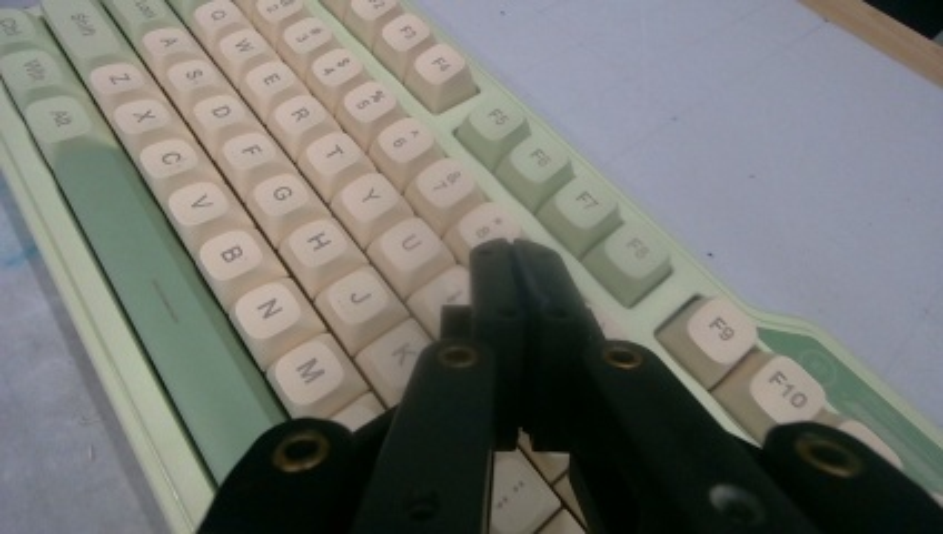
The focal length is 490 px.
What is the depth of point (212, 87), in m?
0.149
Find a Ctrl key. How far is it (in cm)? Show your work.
Location: (770, 394)
Endpoints: (742, 426), (800, 368)
Apparent size = √((800 - 742)² + (426 - 368)²) = 82 px
Physical size ≈ 1.9 cm
Distance from the camera = focal length · physical size / apparent size = 490 · 1.9 / 82 = 11.4 cm
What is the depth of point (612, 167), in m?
0.196
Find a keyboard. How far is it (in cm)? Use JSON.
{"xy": [270, 154], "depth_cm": 13.8}
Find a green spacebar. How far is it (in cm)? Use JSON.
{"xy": [214, 383], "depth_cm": 10.6}
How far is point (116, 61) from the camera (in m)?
0.151
